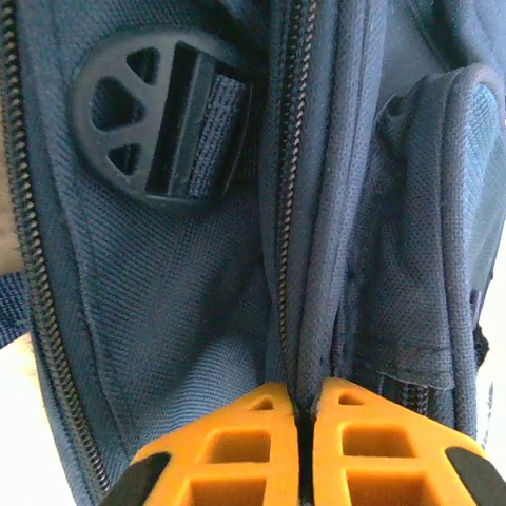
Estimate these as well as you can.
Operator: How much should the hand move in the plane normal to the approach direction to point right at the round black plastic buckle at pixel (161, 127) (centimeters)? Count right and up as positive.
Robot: (-2.9, 5.9)
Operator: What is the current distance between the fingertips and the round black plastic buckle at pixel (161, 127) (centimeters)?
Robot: 6.7
